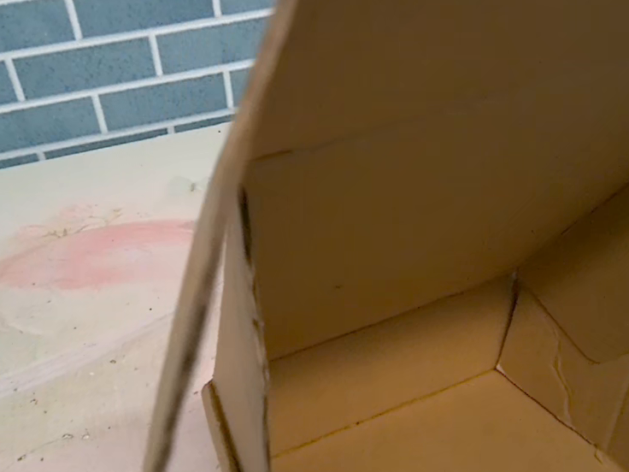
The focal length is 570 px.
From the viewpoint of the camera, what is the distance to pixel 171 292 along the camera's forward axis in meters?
0.362

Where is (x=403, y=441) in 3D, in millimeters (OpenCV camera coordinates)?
(39, 86, 251)

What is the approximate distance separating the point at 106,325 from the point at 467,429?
0.213m

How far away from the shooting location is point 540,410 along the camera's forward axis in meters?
0.262

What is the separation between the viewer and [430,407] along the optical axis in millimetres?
266

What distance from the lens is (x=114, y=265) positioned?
0.392m

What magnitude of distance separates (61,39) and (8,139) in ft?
0.344

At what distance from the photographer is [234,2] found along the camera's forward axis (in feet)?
1.801

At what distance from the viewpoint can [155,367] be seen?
30.7 cm

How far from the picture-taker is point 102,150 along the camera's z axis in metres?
0.552

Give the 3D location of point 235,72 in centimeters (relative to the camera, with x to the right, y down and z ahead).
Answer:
(-8.2, -15.0, 58.1)

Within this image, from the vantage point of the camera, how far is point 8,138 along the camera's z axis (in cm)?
54.2

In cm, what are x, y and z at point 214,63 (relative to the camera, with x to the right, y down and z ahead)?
(-10.1, -15.5, 56.9)

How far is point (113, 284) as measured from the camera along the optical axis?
14.73 inches
